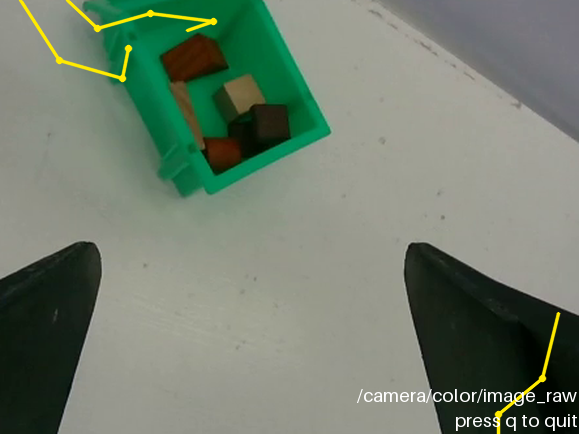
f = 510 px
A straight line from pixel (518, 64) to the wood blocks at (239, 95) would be 427 mm long.
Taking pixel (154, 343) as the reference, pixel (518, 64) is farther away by 278 mm.
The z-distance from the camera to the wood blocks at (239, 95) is 440 mm.
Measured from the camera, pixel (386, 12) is 590 mm away.
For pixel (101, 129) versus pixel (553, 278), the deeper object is pixel (553, 278).
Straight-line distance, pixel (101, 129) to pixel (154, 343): 175 mm.
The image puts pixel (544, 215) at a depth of 658 mm.
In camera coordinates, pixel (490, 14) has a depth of 611 mm.
